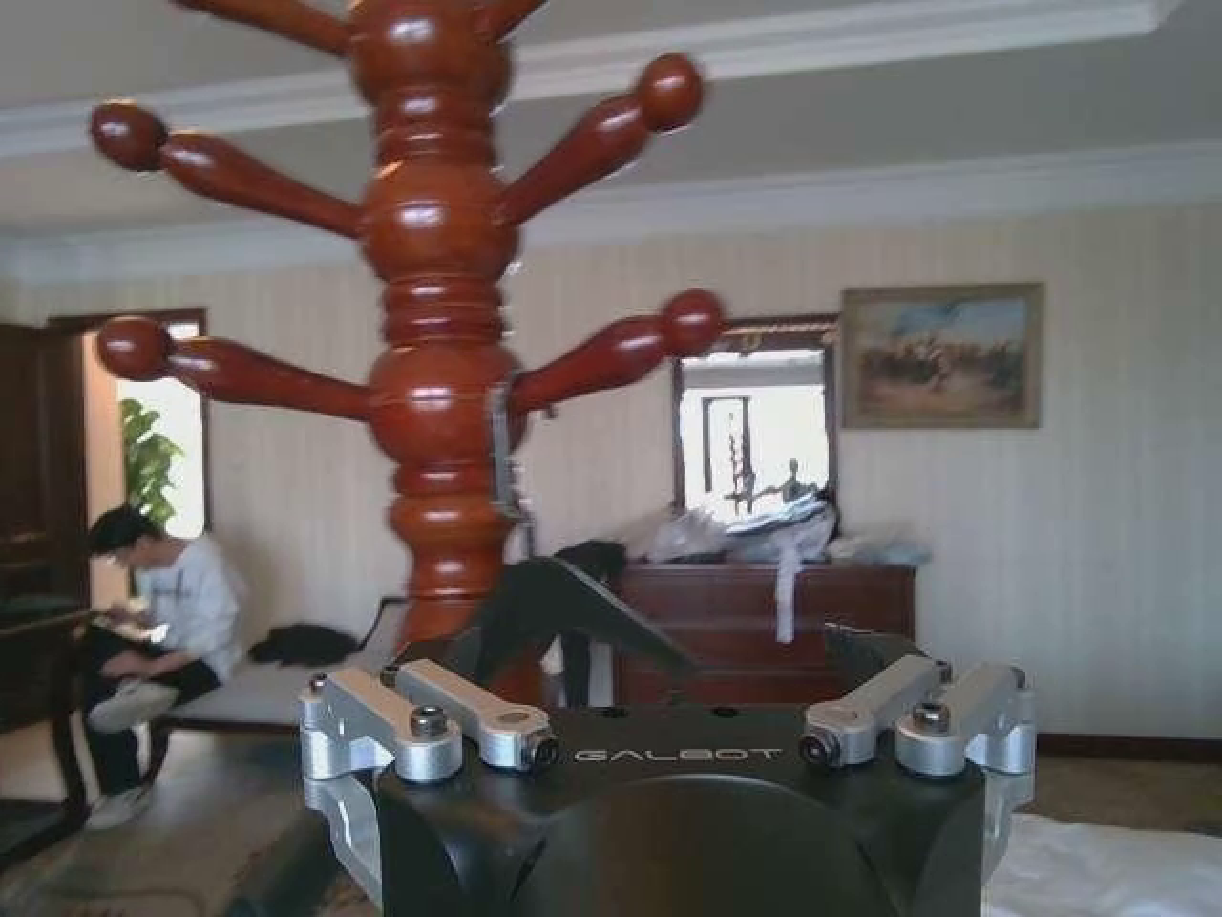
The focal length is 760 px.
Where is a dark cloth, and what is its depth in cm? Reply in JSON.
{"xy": [298, 644], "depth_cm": 356.0}
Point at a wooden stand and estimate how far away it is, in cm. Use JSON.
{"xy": [434, 224], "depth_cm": 35.8}
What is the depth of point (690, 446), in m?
3.391
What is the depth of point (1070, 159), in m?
3.144
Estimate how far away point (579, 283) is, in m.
3.510
